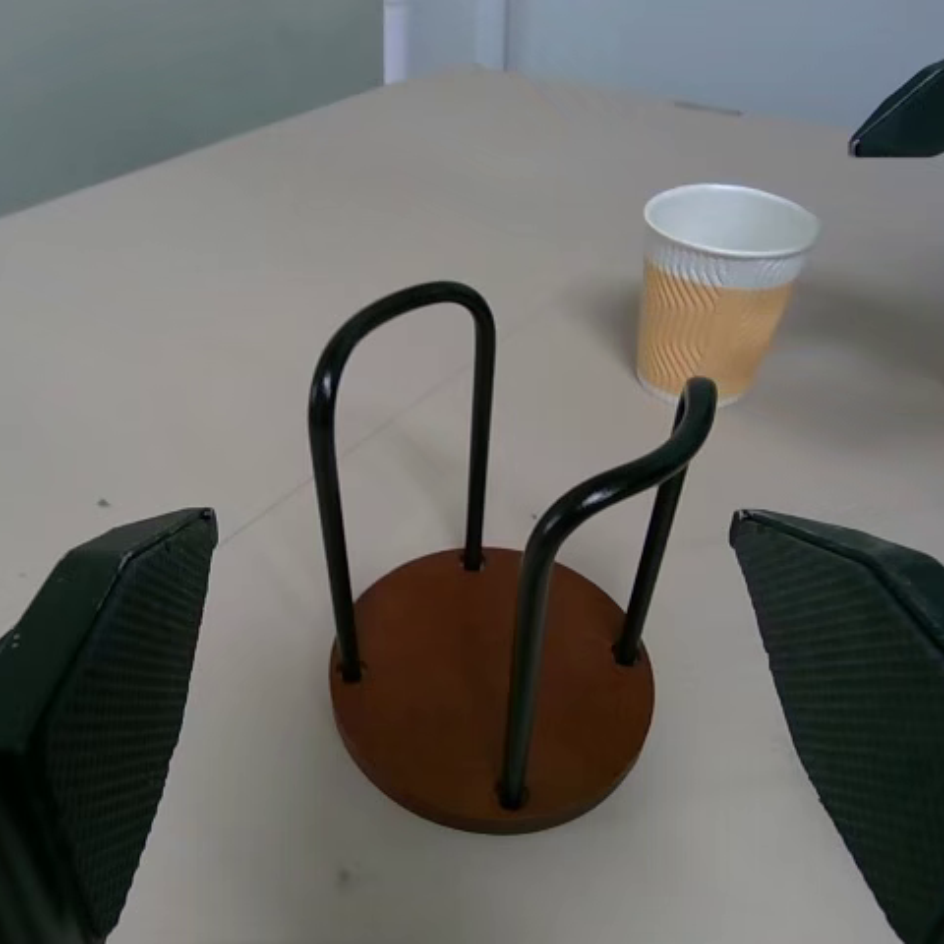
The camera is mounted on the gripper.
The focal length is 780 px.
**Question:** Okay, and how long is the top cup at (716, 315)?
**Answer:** 3.7 inches.

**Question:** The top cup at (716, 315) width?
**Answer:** 2.3 inches.

